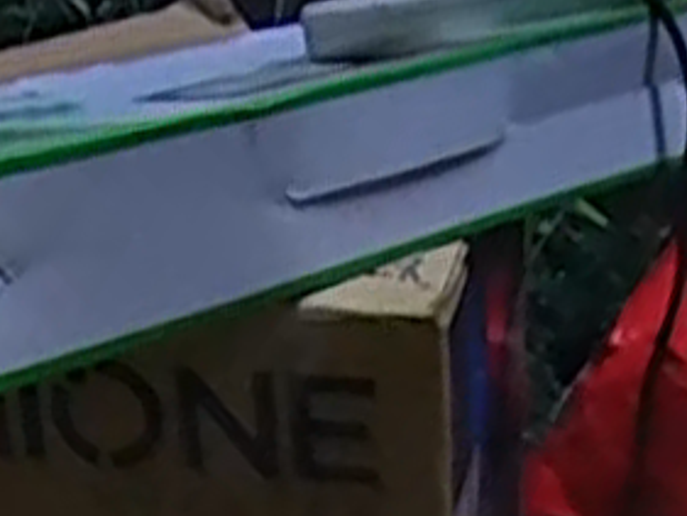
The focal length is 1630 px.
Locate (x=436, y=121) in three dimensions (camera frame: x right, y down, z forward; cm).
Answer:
(2.9, -4.3, 52.8)

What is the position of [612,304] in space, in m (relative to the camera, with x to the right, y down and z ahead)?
(0.189, 0.033, 1.162)

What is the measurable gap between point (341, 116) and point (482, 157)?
81 mm

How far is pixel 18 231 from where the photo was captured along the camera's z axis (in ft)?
1.380

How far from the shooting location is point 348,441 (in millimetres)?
513

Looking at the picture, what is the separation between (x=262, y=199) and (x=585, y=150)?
155 mm

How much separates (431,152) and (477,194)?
33mm

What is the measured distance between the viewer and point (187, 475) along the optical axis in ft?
1.730

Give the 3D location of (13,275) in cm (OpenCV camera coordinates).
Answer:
(-8.6, 0.4, 42.4)

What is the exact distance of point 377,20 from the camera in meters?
0.651

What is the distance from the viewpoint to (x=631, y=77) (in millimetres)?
602

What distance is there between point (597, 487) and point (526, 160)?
0.391 meters

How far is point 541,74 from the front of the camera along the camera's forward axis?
571 mm

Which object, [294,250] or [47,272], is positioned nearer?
[47,272]

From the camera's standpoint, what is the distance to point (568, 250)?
117.6 centimetres

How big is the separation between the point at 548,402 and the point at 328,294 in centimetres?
62.5

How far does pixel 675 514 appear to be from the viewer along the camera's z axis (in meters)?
0.906

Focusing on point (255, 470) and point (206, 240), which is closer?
point (206, 240)

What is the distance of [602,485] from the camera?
90.6cm

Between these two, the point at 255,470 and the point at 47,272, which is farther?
the point at 255,470

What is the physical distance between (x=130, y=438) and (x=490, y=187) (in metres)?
0.147
